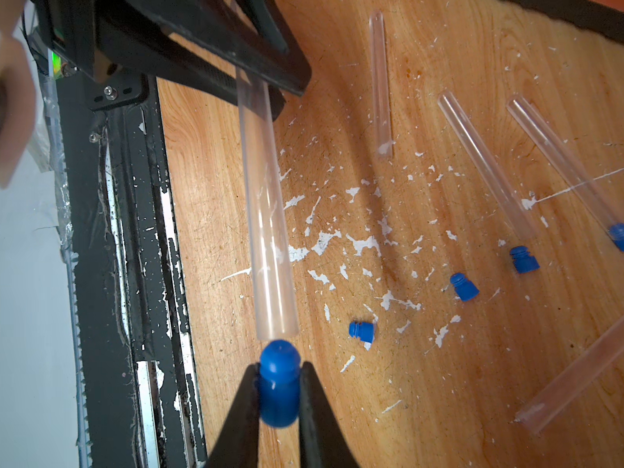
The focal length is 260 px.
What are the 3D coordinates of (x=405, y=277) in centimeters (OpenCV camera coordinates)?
(8.7, 3.9, 26.7)

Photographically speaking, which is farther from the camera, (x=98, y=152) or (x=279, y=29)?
(x=98, y=152)

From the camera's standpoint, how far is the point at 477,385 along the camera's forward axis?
26.0 centimetres

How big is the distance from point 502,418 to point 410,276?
0.136 meters

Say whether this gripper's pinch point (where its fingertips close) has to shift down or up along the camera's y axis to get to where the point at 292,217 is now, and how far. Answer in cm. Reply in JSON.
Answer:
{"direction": "up", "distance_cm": 6.5}

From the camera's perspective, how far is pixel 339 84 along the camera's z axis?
283 millimetres

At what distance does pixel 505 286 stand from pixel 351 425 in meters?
0.188

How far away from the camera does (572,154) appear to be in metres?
0.279

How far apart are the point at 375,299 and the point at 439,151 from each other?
0.152 m

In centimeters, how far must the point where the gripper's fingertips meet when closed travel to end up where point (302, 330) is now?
16.8

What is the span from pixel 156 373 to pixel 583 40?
20.93 inches

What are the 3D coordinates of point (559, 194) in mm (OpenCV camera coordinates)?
(232, -35, 279)

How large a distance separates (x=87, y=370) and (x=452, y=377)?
35.9cm

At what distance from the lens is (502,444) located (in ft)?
0.843

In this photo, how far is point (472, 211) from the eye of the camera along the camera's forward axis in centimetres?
27.5

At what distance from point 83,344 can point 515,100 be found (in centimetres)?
49.3

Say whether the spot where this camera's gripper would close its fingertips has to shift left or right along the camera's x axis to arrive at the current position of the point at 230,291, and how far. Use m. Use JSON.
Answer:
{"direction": "left", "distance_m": 0.073}

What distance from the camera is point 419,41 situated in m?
0.290

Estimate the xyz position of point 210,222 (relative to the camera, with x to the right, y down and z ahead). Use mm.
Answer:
(-108, -12, 265)

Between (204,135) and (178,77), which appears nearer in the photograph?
(178,77)

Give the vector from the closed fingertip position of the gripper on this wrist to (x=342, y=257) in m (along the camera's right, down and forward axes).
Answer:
(0.040, -0.027, 0.171)

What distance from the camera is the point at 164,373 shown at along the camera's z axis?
0.252 meters

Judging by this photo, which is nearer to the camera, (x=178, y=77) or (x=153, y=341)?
(x=178, y=77)

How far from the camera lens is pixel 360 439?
0.828 feet

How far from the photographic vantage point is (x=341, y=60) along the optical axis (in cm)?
28.6
